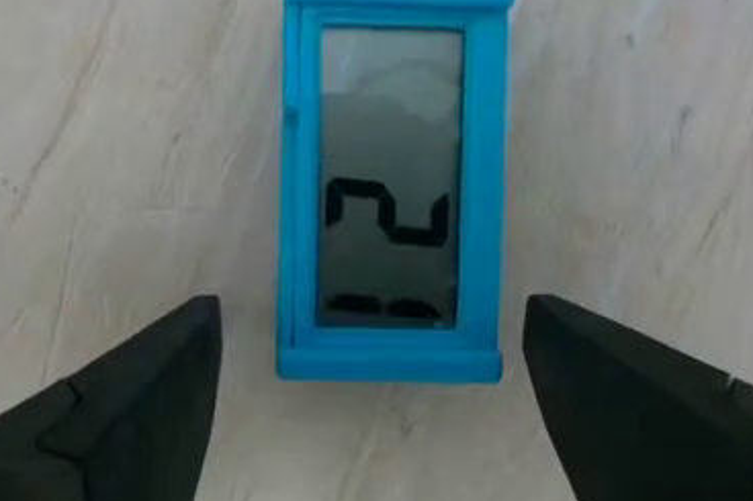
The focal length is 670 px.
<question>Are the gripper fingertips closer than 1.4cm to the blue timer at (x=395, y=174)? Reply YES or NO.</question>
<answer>NO.</answer>
